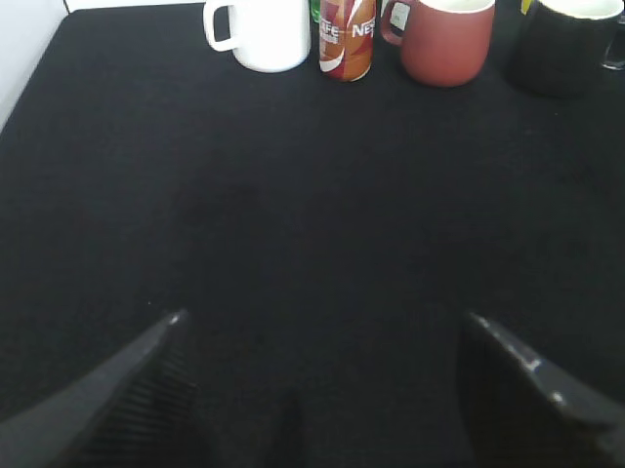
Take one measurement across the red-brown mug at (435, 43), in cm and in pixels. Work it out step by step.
Physical size ~ 10.6 cm
Edges: (391, 43), (489, 43)
Size in pixels = 489 - 391 = 98 px
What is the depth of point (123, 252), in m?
0.36
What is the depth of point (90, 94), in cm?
49.0
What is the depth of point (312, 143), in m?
0.44
